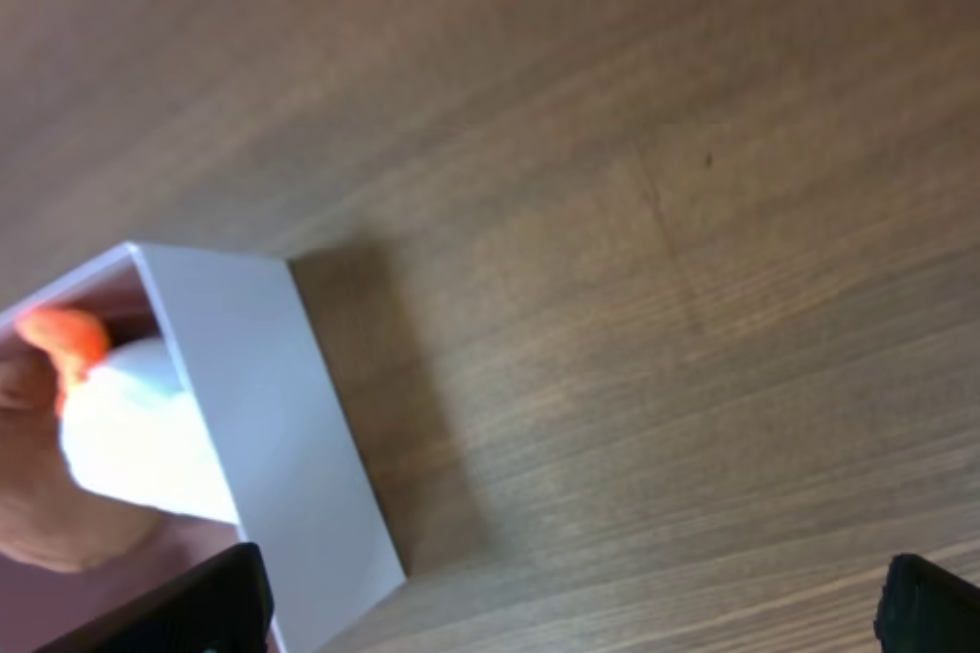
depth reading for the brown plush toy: 30 cm
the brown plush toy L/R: left
